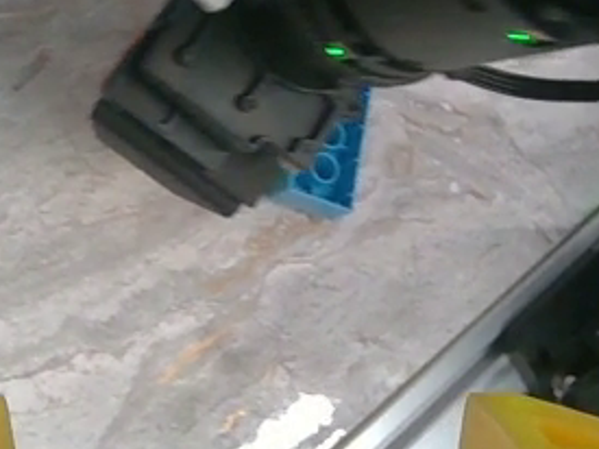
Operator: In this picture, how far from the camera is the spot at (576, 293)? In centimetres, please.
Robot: About 43.1 cm from the camera.
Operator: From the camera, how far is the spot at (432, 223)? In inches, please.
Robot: The depth is 16.3 in.
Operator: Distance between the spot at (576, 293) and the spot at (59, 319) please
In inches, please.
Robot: Around 9.8 in, point to point.
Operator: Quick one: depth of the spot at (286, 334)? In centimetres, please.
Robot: Looks like 36.6 cm.
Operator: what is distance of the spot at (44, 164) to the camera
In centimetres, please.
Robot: Somewhere near 33.0 cm.
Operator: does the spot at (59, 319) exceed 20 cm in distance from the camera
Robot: yes
